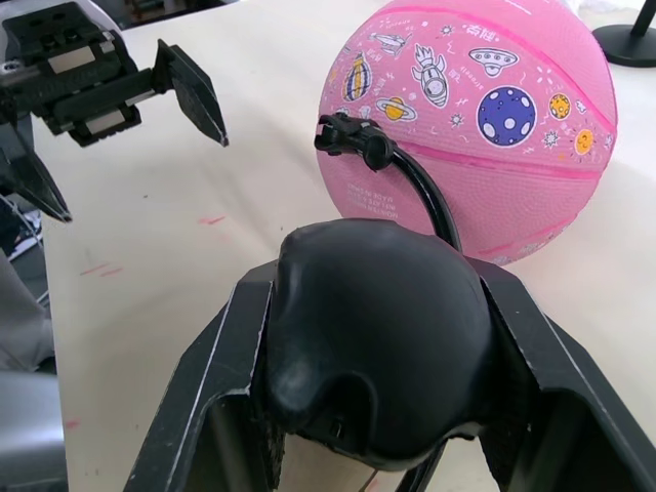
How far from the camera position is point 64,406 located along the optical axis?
0.244 m

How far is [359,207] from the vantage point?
0.223 m

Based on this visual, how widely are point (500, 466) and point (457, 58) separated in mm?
170

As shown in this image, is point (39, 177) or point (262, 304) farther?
point (39, 177)

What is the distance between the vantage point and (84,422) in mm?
238

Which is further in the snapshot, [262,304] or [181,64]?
[181,64]

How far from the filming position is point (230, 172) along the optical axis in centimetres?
37.9

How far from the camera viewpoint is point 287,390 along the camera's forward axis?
0.059 meters

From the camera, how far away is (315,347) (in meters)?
0.061

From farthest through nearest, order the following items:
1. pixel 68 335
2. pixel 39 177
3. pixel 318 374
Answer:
pixel 68 335 > pixel 39 177 > pixel 318 374

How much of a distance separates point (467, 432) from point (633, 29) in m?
0.621

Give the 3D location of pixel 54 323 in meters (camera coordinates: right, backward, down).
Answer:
(-0.199, -0.282, 0.058)

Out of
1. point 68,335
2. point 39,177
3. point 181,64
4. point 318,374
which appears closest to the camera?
point 318,374

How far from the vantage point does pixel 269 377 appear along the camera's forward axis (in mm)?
61

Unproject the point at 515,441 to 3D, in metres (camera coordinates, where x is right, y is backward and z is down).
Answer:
(0.029, -0.061, 0.031)

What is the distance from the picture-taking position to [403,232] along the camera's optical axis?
0.249ft

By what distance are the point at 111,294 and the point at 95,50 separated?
0.172m

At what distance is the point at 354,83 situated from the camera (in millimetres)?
204

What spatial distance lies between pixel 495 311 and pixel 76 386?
27.9 centimetres

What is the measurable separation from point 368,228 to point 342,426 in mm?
35

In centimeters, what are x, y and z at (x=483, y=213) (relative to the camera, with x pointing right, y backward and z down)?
(7.5, -19.6, -1.4)

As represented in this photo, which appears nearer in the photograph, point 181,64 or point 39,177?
point 39,177

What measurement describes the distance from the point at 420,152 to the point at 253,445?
0.155 metres
